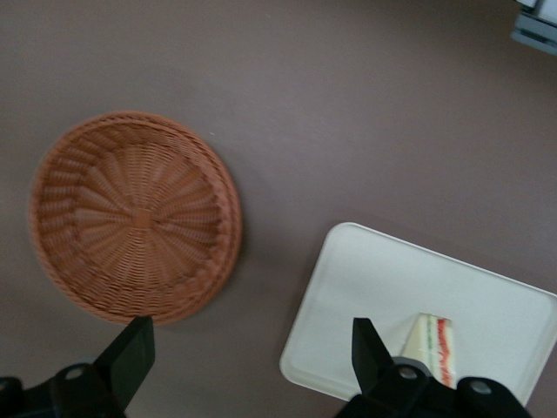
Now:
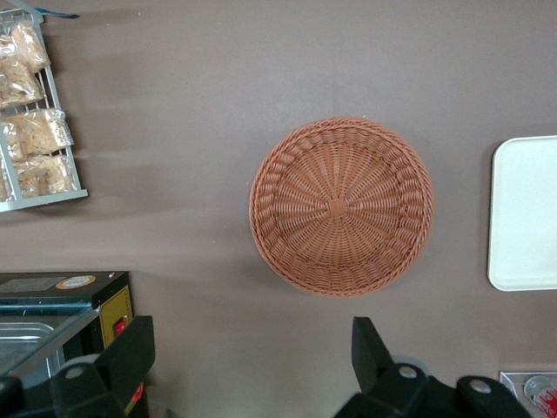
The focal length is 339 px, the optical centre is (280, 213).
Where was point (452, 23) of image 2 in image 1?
[335, 77]
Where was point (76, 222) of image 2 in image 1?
out of view
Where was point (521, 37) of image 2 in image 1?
[396, 123]
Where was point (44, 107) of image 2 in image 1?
out of view
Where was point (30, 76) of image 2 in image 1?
out of view
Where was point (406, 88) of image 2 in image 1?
[267, 123]
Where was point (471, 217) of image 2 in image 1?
[286, 288]
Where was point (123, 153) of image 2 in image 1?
out of view
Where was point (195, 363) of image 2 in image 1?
out of view
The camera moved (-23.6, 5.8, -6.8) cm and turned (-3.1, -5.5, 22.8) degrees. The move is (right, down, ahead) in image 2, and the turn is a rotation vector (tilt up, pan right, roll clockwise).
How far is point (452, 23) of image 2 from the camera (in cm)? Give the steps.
In image 1: (335, 77)
Lens distortion: small
With the camera's turn undone = (335, 77) rotated by (3.1, 5.5, -22.8) degrees = (307, 36)
Shift in x = 307 - 452 = -145 px
Pixels from centre = 307 - 280 = 27 px
Depth = (focal length * move right - pixels from centre * move ahead) / shift = (339 * (-23.6) - 27 * (-6.8)) / (-145) = (-8000.4 - (-183.6)) / (-145) = -7816.8 / (-145) = 53.9 cm
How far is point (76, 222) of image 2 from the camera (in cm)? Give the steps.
In image 1: out of view, so can't triangulate
Depth by eye ~ 63.1 cm
